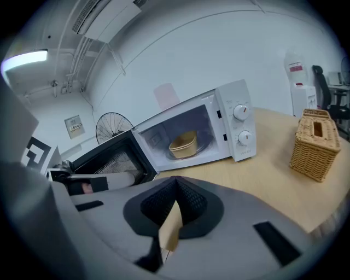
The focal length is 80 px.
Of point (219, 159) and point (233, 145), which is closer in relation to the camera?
point (233, 145)

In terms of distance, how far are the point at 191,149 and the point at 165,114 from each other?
0.17 metres

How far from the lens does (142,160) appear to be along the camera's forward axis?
0.34 metres

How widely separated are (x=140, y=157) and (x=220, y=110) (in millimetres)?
354

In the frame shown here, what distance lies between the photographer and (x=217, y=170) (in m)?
0.28

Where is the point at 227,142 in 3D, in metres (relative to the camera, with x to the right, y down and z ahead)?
(0.184, 0.016, 0.267)

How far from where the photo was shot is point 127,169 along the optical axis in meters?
0.29

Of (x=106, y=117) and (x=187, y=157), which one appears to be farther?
(x=106, y=117)

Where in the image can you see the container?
(183, 145)

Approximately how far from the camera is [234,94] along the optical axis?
0.18 meters

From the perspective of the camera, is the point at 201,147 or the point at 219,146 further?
the point at 201,147

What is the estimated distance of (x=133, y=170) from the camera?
1.017 ft

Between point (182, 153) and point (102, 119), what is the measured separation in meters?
1.52

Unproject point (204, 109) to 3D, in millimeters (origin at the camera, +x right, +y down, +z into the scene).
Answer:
(94, -93, 251)

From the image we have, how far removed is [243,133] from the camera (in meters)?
0.20

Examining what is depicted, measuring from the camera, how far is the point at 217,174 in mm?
264

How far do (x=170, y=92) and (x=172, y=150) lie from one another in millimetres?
238

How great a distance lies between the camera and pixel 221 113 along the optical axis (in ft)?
0.77
